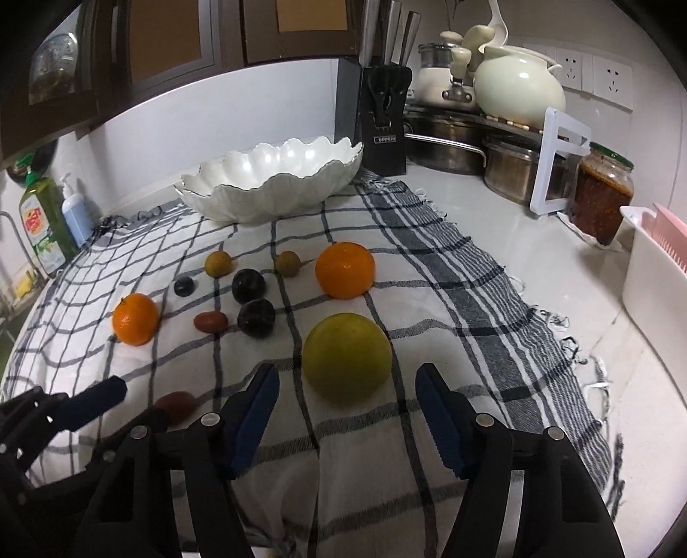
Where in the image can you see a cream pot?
(520, 86)

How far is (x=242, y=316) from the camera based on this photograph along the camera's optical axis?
170mm

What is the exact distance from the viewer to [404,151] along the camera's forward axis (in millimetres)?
404

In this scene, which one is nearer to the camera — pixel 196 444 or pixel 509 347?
pixel 196 444

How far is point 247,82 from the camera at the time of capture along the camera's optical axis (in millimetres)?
367

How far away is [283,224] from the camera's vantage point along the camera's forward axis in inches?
11.85

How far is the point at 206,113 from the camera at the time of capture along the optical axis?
376 millimetres

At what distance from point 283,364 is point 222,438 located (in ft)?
0.31

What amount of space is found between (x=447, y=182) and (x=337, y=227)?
249 mm

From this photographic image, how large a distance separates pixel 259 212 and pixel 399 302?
0.19 meters

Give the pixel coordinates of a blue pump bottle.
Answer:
[77, 215]

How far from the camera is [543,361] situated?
140mm

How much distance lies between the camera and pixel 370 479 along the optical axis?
104 millimetres

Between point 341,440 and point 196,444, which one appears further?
point 341,440

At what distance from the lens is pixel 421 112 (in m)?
0.40

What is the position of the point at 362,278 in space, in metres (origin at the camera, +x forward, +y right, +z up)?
(0.187, 0.011, 0.012)

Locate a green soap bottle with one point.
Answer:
(43, 223)

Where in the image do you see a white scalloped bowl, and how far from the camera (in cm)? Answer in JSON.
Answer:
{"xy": [275, 180], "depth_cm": 24.0}

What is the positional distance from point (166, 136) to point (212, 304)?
44.3 centimetres

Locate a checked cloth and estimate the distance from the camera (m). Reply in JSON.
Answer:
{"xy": [430, 266], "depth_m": 0.225}

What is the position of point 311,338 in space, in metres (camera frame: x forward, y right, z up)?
(0.132, -0.018, -0.022)

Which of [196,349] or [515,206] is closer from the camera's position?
[196,349]

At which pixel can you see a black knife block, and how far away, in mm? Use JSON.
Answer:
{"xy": [384, 125], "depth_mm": 369}
